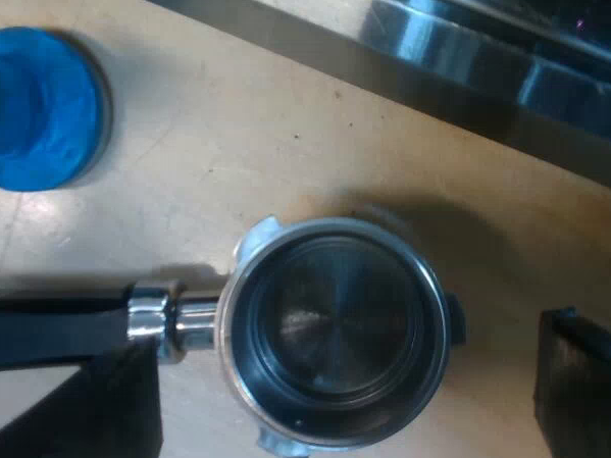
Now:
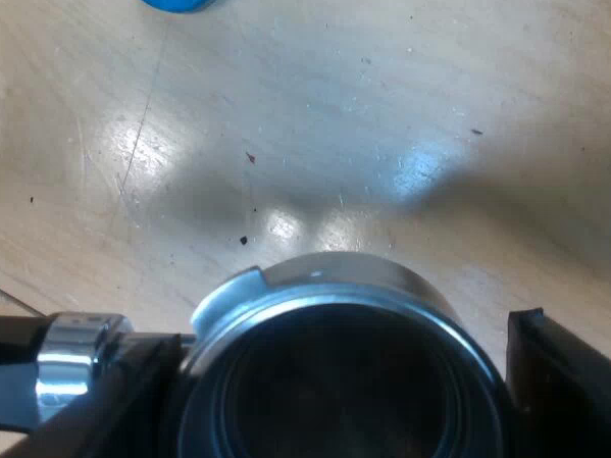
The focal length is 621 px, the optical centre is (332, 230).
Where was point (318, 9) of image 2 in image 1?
[229, 195]
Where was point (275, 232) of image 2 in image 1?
out of view
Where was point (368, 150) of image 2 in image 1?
hidden
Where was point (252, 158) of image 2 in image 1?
hidden
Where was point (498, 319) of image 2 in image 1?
out of view
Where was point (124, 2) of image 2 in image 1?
out of view
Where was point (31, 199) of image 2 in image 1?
out of view
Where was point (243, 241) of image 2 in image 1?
out of view
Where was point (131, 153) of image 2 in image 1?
out of view
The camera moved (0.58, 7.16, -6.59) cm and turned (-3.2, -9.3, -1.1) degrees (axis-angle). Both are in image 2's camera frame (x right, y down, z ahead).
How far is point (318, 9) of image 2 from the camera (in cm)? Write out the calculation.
Match in image 1: (229, 195)
Lens distortion: small
Without the rotation = (229, 195) rotated by (3.2, 9.3, 1.1) degrees = (332, 160)
Disparity in y = 160 - 9 = 151 px
Pixels from centre = 160 - 230 = -70 px
Depth = (focal length * move down - pixels from centre * move ahead) / disparity = (621 * 7.16 - (-70) * (-6.59)) / 151 = (4446.36 - 461.3) / 151 = 3985.06 / 151 = 26.4 cm
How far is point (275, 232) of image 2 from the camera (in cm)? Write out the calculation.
Match in image 1: out of view, so can't triangulate
Estimated depth ~ 28.7 cm
